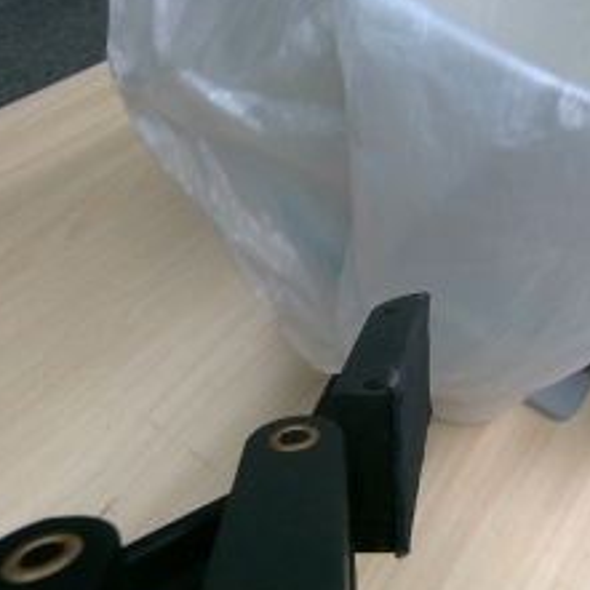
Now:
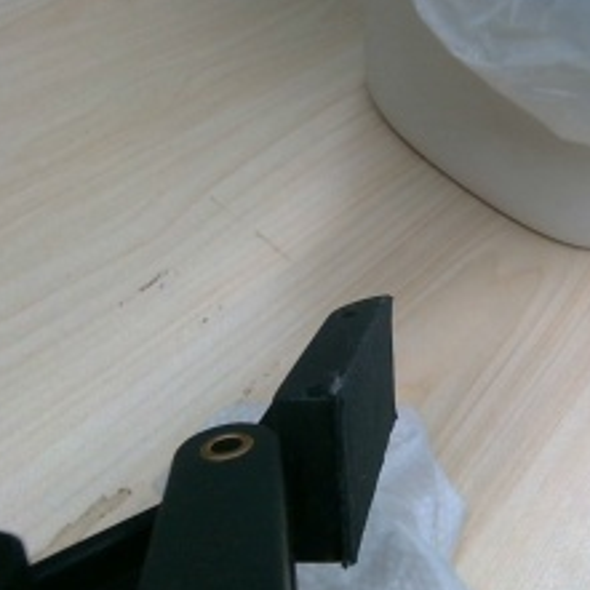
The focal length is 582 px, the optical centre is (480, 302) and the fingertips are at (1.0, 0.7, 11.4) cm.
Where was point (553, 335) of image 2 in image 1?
[438, 508]
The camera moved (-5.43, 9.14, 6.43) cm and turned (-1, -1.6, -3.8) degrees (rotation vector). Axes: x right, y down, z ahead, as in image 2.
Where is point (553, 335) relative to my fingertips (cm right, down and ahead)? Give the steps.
In image 1: (438, 508)
Lens distortion: small
Corrected for the turn = (438, 508) rotated by (1, 1.6, 3.8) degrees = (441, 494)
Shift in y = 494 - 335 = 159 px
Pixels from centre = 494 - 302 = 192 px
Depth = (focal length * move down - pixels from centre * move ahead) / shift = (582 * 9.14 - 192 * 6.43) / 159 = (5319.48 - 1234.56) / 159 = 4084.92 / 159 = 25.7 cm
Right of the camera = (x - centre x) * depth / focal length = (553 - 480) * 25.7 / 582 = 3.2 cm
Down from the camera = (y - centre y) * depth / focal length = (335 - 302) * 25.7 / 582 = 1.5 cm
Offset = (right, down, depth) - fingertips = (3.2, 1.5, 25.7) - (1.0, 0.7, 11.4) = (2.2, 0.8, 14.3) cm
Would closing now pinch that exact spot? no
